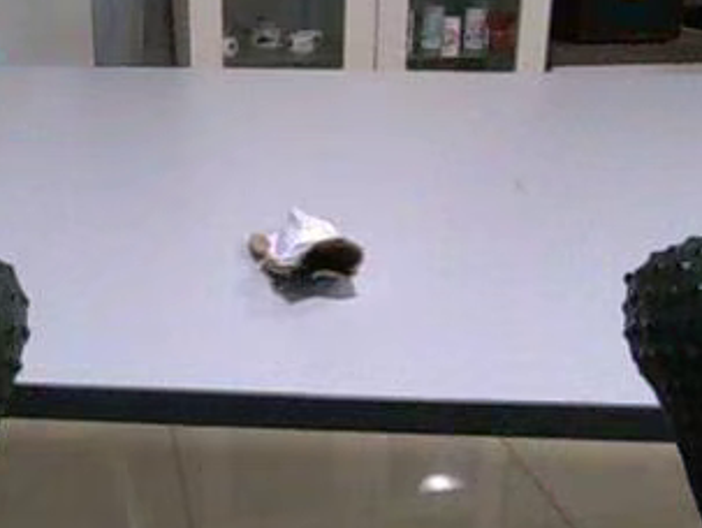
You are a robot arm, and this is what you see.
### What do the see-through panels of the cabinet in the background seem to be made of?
Glass

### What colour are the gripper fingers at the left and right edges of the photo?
Black

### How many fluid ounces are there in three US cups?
Three US cups equal 24 US fluid ounces.

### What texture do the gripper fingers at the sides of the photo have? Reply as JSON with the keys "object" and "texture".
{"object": "gripper fingers", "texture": "bumpy, covered in small raised nubs"}

### How much is the distance from point (295, 274) to the darker wad at (313, 258), in m?
0.014 metres

### What distance separates the darker wad at (313, 258) from the camera, in m?
0.442 metres

